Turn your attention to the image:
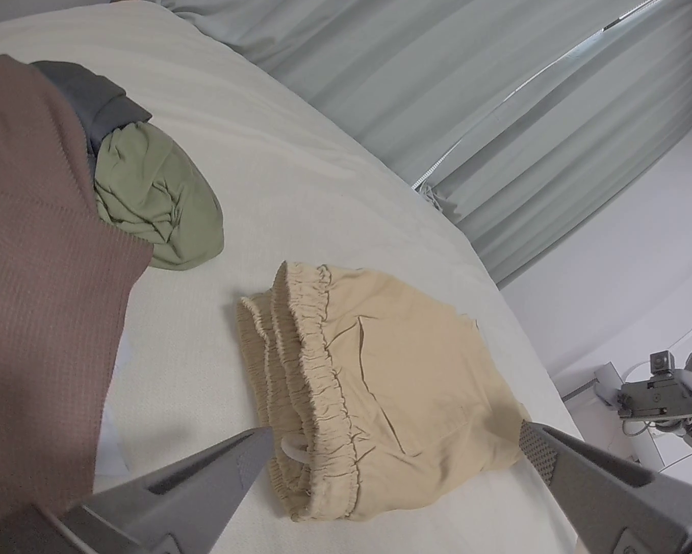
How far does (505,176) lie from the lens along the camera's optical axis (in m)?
1.301

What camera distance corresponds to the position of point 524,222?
154.1 cm

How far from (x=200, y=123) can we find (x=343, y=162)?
1.356 feet

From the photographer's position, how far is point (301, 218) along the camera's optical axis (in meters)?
0.347

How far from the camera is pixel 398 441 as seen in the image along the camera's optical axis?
0.167 meters

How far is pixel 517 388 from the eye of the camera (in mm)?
473

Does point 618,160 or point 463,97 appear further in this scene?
point 618,160

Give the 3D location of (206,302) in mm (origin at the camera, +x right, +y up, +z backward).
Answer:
(-103, -17, -187)

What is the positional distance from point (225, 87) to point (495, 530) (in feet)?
2.720

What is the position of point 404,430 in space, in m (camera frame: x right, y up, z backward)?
(0.042, -0.119, -0.183)

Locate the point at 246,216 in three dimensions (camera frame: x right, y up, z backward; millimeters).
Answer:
(-106, 64, -274)

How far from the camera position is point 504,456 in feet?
0.813

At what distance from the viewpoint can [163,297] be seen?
0.543ft

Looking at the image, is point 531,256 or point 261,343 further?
point 531,256

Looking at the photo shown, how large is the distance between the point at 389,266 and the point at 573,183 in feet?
5.876

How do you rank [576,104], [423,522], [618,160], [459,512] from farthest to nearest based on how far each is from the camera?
[618,160]
[576,104]
[459,512]
[423,522]

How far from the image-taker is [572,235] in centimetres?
165.8

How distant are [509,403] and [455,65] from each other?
123.7 cm

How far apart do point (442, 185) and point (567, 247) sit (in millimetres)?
1300

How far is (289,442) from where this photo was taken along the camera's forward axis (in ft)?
0.452

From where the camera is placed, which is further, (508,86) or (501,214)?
(501,214)

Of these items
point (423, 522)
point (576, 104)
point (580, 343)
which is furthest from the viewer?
point (580, 343)

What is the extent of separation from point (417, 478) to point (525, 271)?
2.297m
